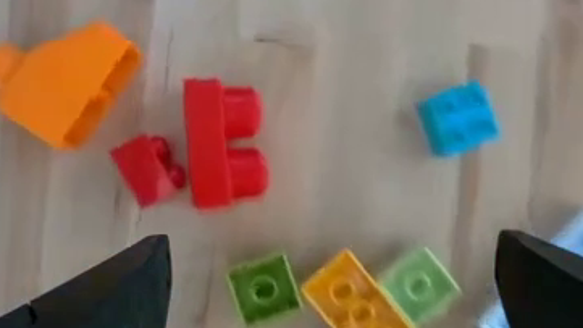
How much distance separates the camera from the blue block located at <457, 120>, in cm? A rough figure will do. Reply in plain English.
Along the camera's viewing axis, the blue block located at <457, 120> is 28 cm out.
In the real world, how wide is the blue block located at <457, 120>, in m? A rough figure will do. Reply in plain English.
The width of the blue block located at <457, 120> is 0.04 m.
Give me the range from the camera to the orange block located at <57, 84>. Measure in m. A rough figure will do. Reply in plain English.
In this image, the depth of the orange block located at <57, 84> is roughly 0.25 m.
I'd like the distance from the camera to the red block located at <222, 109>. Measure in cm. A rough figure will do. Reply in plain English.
In camera coordinates, the red block located at <222, 109> has a depth of 26 cm.
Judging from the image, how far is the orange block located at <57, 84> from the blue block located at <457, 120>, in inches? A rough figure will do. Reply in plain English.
In the real scene, the orange block located at <57, 84> and the blue block located at <457, 120> are separated by 8 in, point to point.
